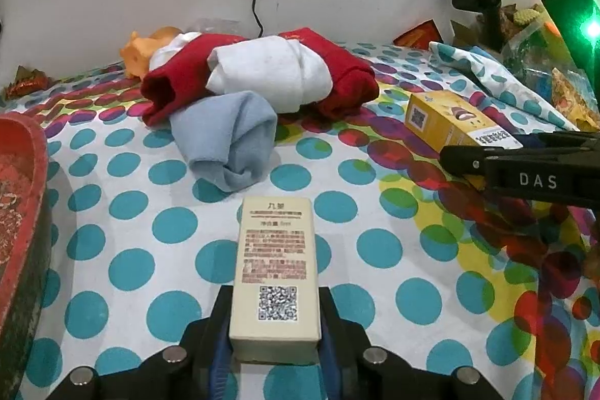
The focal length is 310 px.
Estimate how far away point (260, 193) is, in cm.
17.4
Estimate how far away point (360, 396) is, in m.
0.064
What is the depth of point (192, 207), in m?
0.166
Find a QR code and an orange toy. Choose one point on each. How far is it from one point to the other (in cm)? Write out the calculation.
QR code: at (278, 303), depth ≈ 9.9 cm
Orange toy: at (142, 47), depth ≈ 25.5 cm
Difference across the image ≈ 23.0 cm
Depth difference = 25.5 - 9.9 = 15.6 cm
Distance = √(difference across the image² + depth difference²) = √(23.0² + 15.6²) = 27.8 cm
